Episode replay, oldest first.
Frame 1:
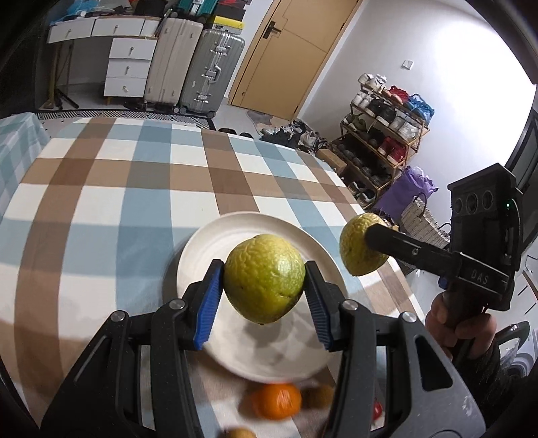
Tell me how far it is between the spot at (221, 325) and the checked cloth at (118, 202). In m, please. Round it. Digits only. 0.2
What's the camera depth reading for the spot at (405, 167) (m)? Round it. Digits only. 1.5
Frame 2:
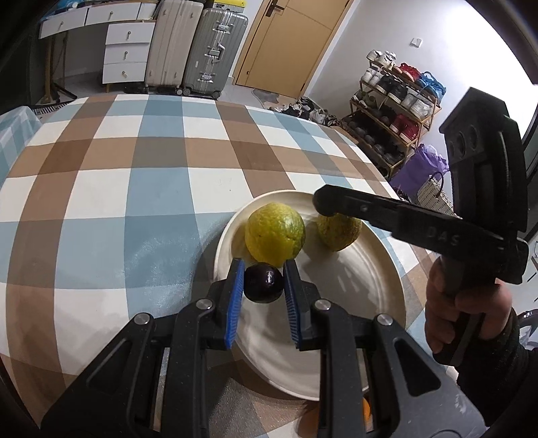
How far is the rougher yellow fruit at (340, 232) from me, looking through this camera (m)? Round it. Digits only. 0.2
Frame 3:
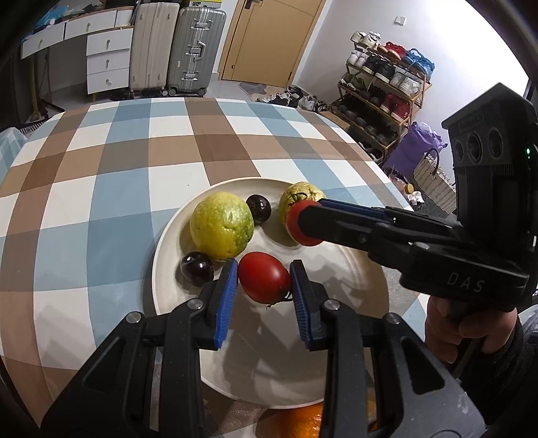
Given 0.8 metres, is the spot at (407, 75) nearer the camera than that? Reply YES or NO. NO.
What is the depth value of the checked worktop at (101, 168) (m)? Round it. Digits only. 0.2
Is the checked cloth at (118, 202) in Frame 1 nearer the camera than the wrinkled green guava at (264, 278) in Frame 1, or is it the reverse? wrinkled green guava
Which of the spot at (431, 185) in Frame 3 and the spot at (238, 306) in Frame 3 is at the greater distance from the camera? spot at (431, 185) in Frame 3
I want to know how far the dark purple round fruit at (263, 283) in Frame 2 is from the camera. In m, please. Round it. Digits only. 0.1
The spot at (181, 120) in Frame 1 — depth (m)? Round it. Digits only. 1.5
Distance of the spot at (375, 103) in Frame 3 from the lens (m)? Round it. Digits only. 1.4
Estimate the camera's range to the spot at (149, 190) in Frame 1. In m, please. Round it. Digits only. 0.3
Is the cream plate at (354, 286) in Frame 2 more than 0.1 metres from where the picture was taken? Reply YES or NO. YES.
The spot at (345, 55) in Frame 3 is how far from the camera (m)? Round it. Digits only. 1.7
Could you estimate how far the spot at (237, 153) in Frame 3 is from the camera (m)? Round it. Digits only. 0.3
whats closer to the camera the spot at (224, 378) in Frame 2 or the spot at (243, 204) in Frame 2 spot at (224, 378) in Frame 2
